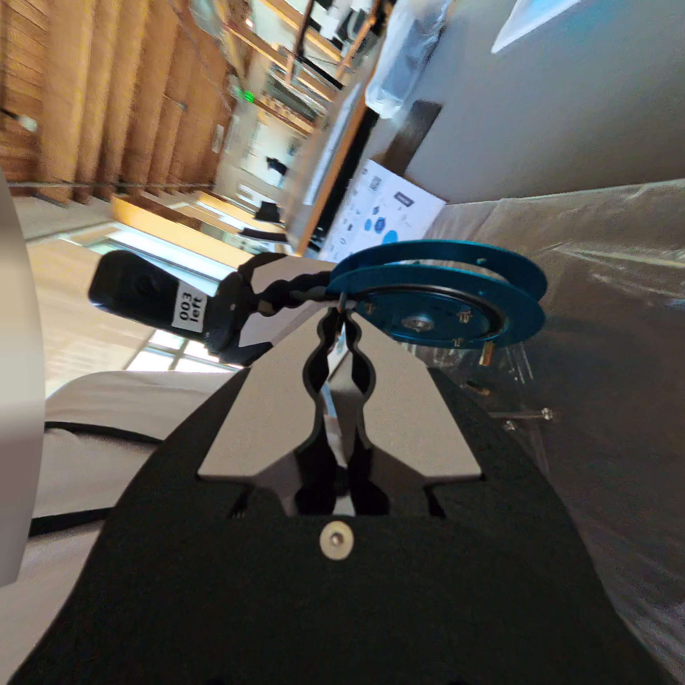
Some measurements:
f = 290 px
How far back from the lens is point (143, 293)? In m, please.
Around 0.2 metres

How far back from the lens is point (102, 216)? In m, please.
Around 3.9 metres

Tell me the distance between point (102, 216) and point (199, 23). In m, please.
Around 3.8 metres

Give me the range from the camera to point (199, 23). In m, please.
Around 4.7 metres

